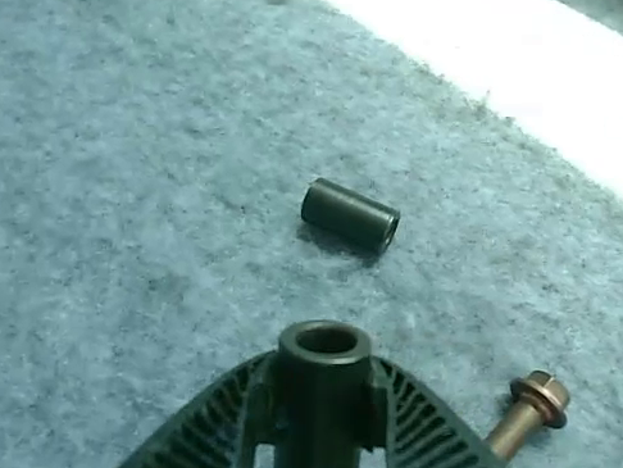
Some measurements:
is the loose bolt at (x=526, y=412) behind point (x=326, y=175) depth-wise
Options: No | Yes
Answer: No
